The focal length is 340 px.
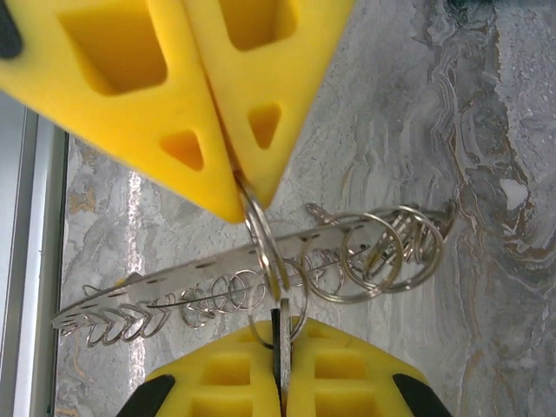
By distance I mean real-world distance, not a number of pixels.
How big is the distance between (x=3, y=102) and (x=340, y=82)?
236 millimetres

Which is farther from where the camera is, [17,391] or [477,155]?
[477,155]

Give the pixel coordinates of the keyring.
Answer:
[261, 239]

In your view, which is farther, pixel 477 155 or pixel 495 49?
pixel 495 49

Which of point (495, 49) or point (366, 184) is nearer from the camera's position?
point (366, 184)

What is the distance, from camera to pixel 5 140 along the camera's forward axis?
0.737ft

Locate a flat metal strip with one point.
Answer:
(156, 291)

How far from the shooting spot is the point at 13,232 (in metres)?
0.208

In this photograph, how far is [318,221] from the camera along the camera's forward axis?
0.705 feet

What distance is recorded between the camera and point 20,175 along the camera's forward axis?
0.717 feet

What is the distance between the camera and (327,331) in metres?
0.082

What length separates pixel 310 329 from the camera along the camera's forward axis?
0.274 feet

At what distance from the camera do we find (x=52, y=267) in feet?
0.667

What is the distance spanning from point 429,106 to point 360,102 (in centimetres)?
4.9

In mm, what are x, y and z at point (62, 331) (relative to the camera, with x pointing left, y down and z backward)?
(123, 70, -191)

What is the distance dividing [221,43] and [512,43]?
0.301 m

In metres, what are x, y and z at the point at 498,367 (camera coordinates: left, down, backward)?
(-0.126, 0.091, -0.194)

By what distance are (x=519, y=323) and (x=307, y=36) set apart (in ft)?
0.742

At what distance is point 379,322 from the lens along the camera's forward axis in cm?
19.9
